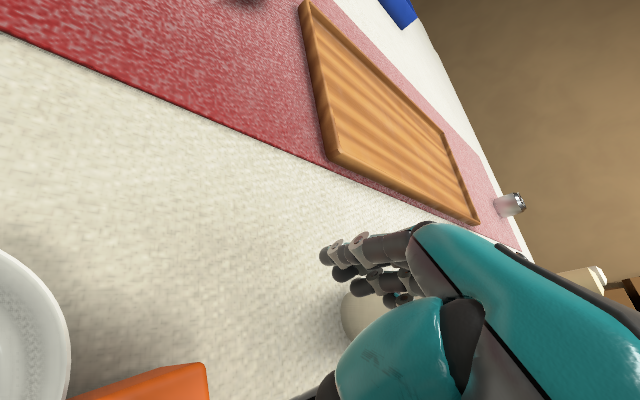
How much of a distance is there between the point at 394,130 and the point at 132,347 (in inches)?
22.43

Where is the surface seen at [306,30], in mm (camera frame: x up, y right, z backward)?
(272, -22, -465)

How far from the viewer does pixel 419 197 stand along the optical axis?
1.772ft

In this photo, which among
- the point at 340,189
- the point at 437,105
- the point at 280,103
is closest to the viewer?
the point at 280,103

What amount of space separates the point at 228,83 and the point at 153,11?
0.083 meters

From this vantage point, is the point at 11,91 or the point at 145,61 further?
the point at 145,61

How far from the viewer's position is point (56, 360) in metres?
0.110

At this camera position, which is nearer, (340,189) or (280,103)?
(280,103)

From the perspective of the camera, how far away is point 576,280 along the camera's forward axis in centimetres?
67.0

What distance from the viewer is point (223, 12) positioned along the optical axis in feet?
1.112

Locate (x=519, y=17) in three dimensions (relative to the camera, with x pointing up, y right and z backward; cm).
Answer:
(181.3, 198.1, -287.6)

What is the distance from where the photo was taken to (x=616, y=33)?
7.675 feet

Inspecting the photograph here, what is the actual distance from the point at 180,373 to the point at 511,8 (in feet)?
13.163

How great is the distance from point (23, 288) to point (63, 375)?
0.037 metres

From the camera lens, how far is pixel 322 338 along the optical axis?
0.259m

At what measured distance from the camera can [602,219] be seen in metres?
2.170

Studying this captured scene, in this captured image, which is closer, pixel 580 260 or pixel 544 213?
pixel 580 260

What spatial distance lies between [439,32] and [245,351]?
4158 millimetres

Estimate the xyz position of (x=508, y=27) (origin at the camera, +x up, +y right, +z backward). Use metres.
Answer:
(1.745, 1.906, -2.929)

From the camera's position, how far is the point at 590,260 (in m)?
2.168

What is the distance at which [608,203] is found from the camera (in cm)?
216.6

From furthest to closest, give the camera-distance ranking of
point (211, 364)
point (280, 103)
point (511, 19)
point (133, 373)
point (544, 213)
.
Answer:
point (511, 19)
point (544, 213)
point (280, 103)
point (211, 364)
point (133, 373)

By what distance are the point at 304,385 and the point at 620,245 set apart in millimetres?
2858
